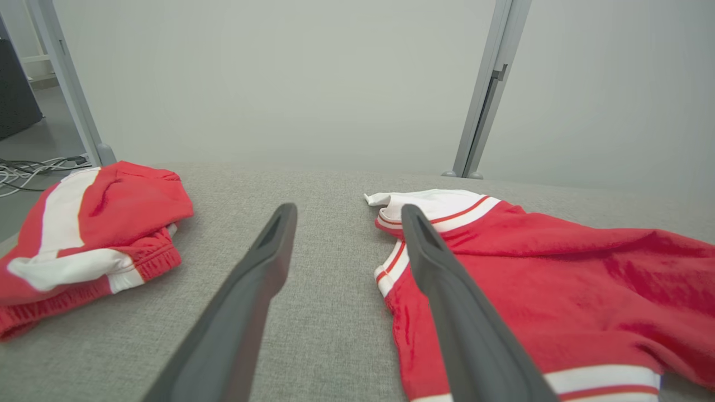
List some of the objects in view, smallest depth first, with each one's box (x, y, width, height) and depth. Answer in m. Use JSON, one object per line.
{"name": "red and white garment", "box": [365, 190, 350, 212], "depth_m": 0.174}
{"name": "red and white garment", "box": [0, 161, 193, 180], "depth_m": 0.200}

